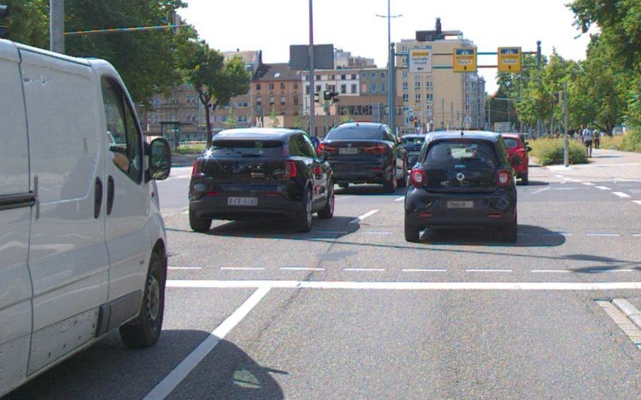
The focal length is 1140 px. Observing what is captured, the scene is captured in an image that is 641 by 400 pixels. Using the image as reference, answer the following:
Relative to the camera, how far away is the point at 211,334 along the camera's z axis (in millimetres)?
8841

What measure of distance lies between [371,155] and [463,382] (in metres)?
20.6

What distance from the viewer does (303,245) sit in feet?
51.2

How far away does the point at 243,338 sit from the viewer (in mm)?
8635

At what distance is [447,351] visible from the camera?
8164mm

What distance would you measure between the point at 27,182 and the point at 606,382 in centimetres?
371

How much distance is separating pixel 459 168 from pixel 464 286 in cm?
451

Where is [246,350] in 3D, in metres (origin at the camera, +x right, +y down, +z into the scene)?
(-0.52, 1.01, 8.25)

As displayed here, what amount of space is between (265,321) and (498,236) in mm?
8117

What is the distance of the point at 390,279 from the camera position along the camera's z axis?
478 inches

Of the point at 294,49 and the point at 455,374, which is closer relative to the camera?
the point at 455,374

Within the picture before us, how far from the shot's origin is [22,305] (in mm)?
5565

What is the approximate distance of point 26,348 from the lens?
574 centimetres

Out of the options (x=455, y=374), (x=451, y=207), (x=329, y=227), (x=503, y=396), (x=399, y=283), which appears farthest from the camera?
(x=329, y=227)

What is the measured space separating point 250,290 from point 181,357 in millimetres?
3298

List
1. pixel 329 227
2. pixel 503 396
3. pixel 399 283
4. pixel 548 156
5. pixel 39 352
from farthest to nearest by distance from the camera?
pixel 548 156, pixel 329 227, pixel 399 283, pixel 503 396, pixel 39 352

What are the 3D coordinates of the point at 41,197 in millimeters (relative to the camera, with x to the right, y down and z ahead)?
(-1376, -18, 5867)

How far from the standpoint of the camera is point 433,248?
1534 cm

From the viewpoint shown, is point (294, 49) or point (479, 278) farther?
point (294, 49)

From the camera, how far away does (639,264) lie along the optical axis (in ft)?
43.4

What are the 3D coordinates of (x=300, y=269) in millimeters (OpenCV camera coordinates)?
(-218, 745, 13164)

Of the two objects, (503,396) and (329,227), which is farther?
(329,227)

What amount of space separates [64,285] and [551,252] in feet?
31.8
